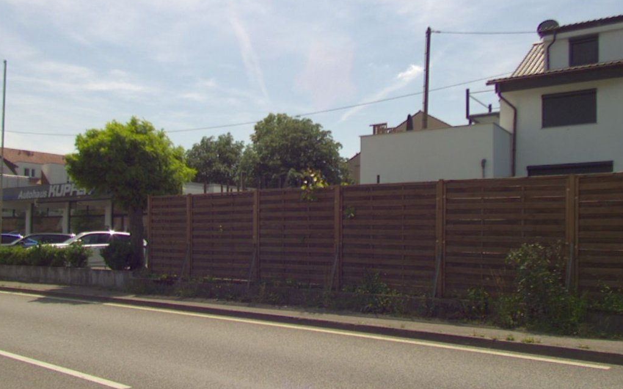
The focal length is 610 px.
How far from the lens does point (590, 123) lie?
878 inches

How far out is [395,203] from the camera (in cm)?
1039

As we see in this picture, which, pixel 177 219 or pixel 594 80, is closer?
pixel 177 219

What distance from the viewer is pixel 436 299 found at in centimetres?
965

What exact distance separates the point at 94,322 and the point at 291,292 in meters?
3.50

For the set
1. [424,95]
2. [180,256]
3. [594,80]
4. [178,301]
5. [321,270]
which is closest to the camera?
[321,270]

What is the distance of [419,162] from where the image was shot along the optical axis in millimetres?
22653

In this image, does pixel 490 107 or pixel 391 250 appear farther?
pixel 490 107

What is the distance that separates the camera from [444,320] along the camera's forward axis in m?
9.28

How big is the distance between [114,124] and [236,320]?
300 inches

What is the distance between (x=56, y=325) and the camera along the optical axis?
9.50m

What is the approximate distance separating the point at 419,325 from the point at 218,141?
5426cm

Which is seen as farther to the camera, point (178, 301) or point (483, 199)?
point (178, 301)

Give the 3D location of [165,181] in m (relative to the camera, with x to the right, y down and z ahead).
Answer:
(-3.75, -0.32, 15.37)

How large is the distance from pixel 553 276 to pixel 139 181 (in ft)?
32.0

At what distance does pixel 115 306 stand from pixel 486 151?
1417 cm

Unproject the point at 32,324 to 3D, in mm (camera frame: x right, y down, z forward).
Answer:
(-4565, 2074, 9472)

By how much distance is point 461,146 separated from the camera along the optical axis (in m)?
21.9

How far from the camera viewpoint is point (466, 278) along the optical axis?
964 cm

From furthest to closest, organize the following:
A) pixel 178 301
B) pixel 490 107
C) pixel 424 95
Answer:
pixel 490 107 > pixel 424 95 > pixel 178 301

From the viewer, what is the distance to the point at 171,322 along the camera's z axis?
981 cm

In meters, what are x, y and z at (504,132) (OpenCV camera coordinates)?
(6.80, -2.11, 22.80)

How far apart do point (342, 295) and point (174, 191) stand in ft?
24.3
